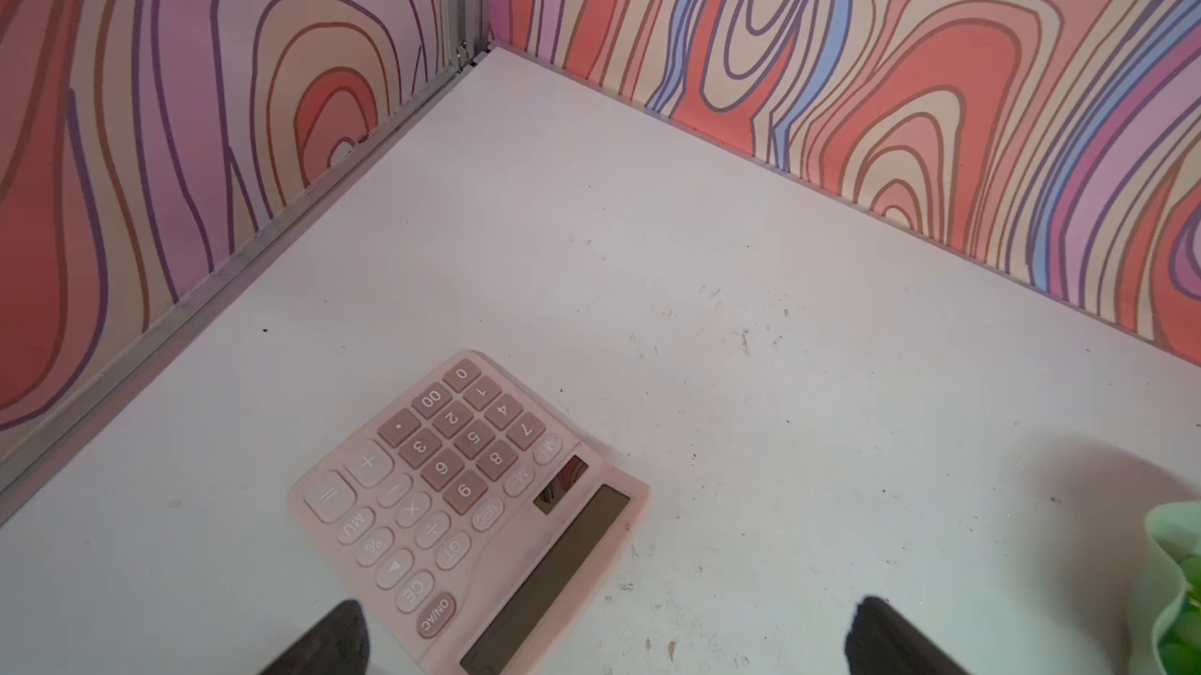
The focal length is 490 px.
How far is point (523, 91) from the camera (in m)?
0.458
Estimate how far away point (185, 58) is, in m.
0.277
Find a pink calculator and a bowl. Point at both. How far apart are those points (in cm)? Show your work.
Pink calculator: pixel (461, 523), depth ≈ 23.4 cm
Bowl: pixel (1157, 606), depth ≈ 25.7 cm
Difference across the image ≈ 36.5 cm
Depth difference = 25.7 − 23.4 = 2.3 cm
Total distance = √(difference across the image² + depth difference²) = √(36.5² + 2.3²) = 36.6 cm
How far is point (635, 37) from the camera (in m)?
0.478
